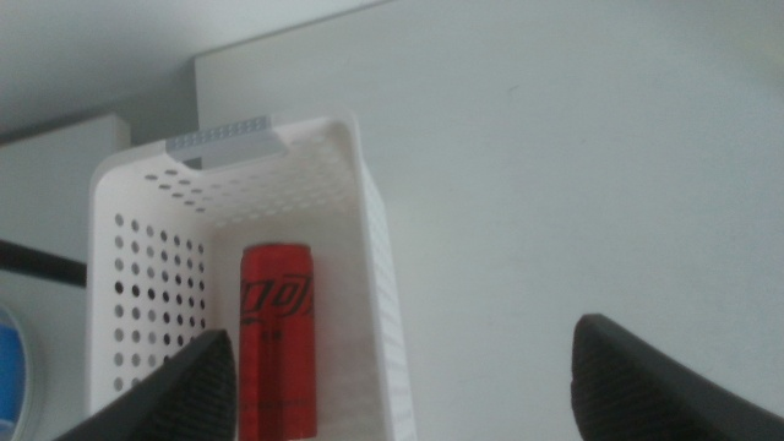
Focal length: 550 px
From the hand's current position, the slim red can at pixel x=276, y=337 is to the left.
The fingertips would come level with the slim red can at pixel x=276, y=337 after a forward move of 24 cm.
